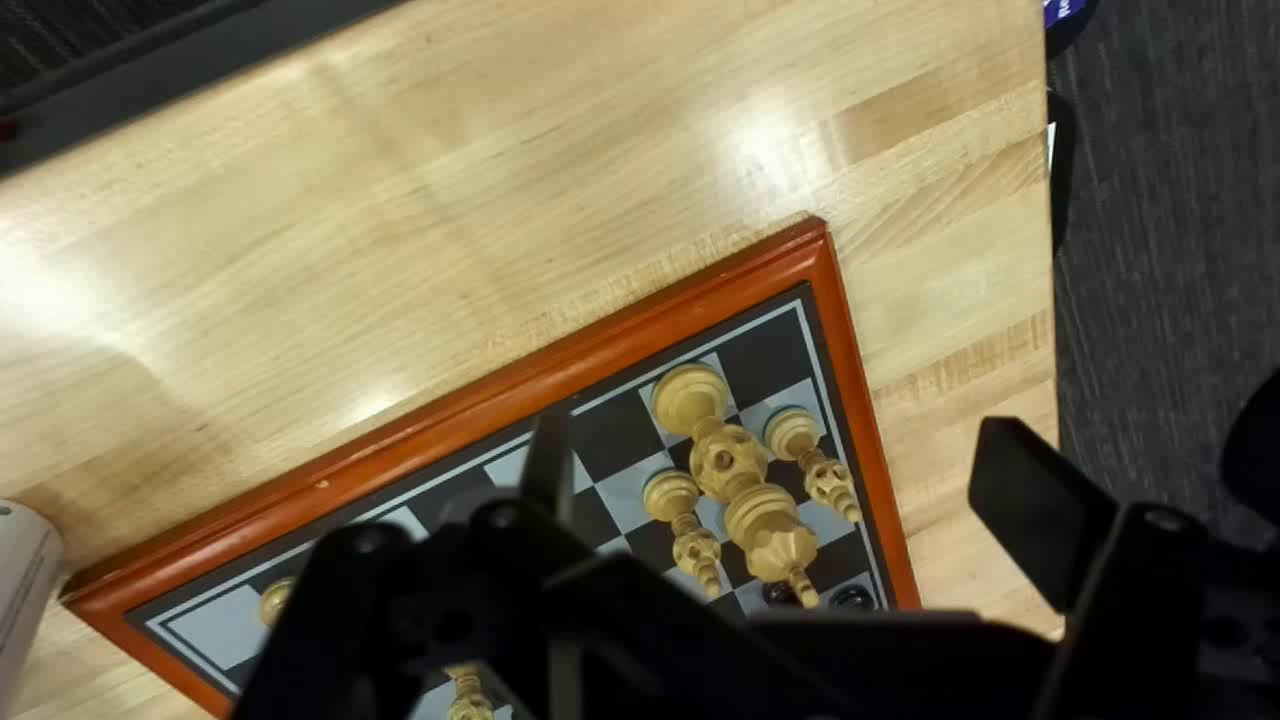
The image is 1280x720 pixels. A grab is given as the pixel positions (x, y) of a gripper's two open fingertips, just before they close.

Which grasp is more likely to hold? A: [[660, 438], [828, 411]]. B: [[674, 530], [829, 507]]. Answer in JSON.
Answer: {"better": "B", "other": "misses"}

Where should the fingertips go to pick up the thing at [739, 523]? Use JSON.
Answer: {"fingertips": [[697, 538], [812, 509]]}

